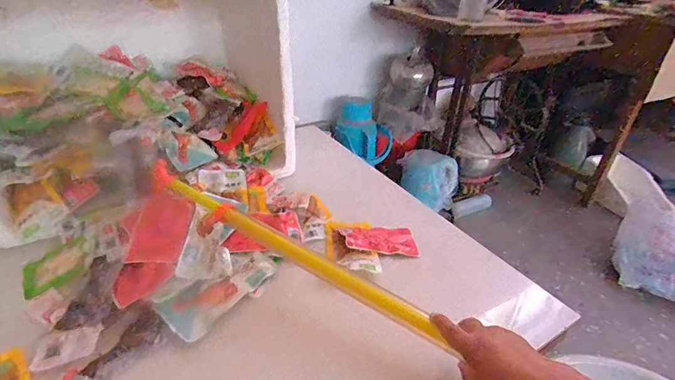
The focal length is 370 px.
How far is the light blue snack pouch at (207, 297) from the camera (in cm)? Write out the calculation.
Edge pixels: (166, 325), (277, 265)
Physical span ≈ 17.6 cm
Span in pixels = √((277 - 166)² + (325 - 265)²) = 126 px
Depth = focal length × physical span / span in pixels = 370 × 17.6 / 126 = 51.7 cm
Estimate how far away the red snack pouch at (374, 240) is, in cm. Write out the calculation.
Edge pixels: (344, 240), (415, 242)
Physical span ≈ 12.2 cm
Span in pixels = √((415 - 344)² + (242 - 240)²) = 71 px
Depth = focal length × physical span / span in pixels = 370 × 12.2 / 71 = 63.6 cm
